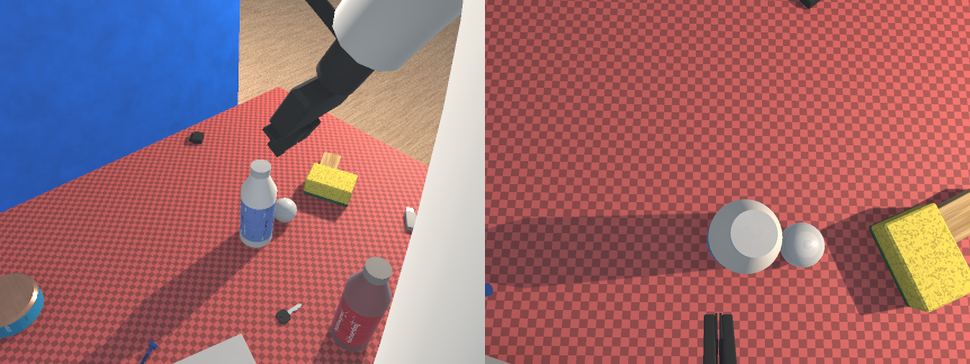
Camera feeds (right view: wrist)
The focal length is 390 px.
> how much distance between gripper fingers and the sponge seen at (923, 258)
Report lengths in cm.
27.5 cm
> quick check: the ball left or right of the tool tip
right
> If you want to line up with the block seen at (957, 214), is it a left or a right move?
right
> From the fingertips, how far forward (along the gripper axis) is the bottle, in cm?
8.3 cm
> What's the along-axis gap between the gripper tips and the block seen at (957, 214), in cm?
21.8 cm
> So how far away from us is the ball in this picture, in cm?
35.9 cm
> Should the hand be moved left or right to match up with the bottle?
right
